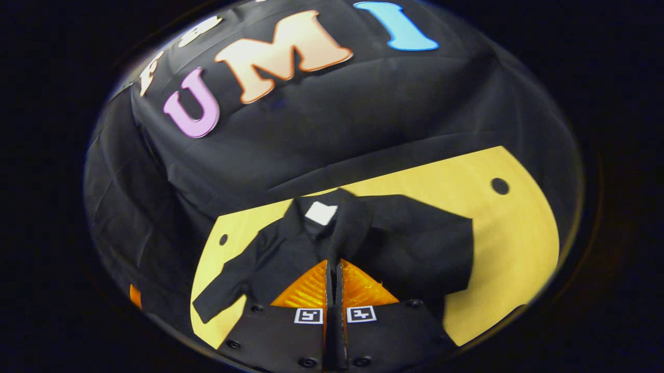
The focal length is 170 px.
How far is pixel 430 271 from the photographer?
0.654ft

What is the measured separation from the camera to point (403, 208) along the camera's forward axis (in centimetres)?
31.8

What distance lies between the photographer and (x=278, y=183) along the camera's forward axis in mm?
665

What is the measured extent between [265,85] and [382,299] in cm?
57.0

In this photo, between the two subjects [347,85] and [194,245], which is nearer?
[347,85]

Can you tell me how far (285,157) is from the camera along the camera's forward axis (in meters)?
0.569

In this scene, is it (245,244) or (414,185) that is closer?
(414,185)

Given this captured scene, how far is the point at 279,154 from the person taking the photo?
559mm

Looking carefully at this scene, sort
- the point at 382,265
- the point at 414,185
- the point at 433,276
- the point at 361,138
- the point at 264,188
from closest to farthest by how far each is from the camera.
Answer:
1. the point at 433,276
2. the point at 382,265
3. the point at 414,185
4. the point at 361,138
5. the point at 264,188

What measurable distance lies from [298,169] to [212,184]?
0.433 m

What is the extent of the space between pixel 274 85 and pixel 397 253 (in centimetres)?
55.6

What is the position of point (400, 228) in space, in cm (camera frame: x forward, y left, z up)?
(29.0, -13.3, -5.2)

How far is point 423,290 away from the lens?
0.597 feet

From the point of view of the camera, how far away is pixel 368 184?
1.371 ft

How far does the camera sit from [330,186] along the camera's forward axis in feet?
2.208

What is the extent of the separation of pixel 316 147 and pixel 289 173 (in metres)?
0.160

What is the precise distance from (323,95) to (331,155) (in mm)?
233

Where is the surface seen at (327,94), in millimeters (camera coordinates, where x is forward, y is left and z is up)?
(395, -1, 350)

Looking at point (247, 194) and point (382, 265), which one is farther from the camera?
point (247, 194)

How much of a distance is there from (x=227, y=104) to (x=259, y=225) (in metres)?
0.460

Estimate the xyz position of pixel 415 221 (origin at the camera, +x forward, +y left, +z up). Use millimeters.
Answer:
(287, -164, -39)

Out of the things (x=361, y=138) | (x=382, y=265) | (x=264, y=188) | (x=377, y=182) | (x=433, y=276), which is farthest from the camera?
(x=264, y=188)

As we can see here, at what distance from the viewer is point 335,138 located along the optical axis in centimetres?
51.3
